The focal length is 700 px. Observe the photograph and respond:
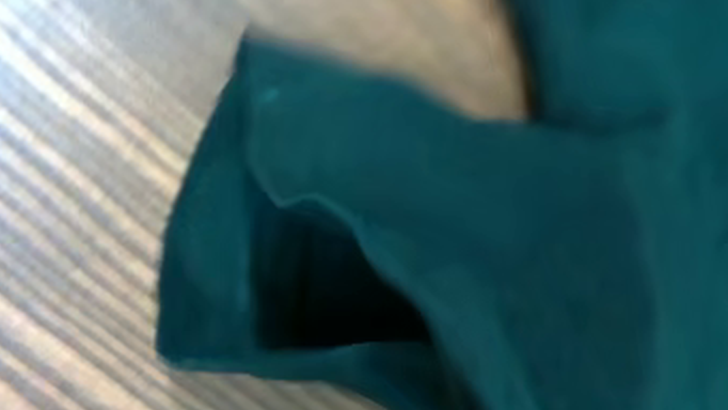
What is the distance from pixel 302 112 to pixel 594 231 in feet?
0.506

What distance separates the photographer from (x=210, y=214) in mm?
280

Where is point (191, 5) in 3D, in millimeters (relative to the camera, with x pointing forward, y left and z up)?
(281, 64, 76)

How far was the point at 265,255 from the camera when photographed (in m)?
0.284

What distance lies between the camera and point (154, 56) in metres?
0.276

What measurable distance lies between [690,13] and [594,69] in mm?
90

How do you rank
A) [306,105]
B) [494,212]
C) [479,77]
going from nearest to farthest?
[306,105]
[494,212]
[479,77]

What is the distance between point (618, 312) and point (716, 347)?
0.101 m

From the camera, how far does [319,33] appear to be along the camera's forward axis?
30.3 cm

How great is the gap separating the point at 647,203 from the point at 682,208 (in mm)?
32

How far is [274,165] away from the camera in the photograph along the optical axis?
28.5 cm

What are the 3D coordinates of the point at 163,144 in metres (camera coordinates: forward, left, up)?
(0.276, 0.073, 0.023)

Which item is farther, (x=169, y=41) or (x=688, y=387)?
(x=688, y=387)

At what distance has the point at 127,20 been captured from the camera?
0.892 feet

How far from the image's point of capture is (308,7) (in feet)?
0.988

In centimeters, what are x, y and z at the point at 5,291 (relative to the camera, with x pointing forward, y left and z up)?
(25.5, 11.8, -2.9)

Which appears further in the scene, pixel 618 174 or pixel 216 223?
pixel 618 174

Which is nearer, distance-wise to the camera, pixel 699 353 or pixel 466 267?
pixel 466 267

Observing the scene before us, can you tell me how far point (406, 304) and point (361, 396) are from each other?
0.163 ft

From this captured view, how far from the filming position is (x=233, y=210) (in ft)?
0.924

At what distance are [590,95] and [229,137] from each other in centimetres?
18.6

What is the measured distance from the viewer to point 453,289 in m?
0.298

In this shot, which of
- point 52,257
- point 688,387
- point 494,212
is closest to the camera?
point 52,257
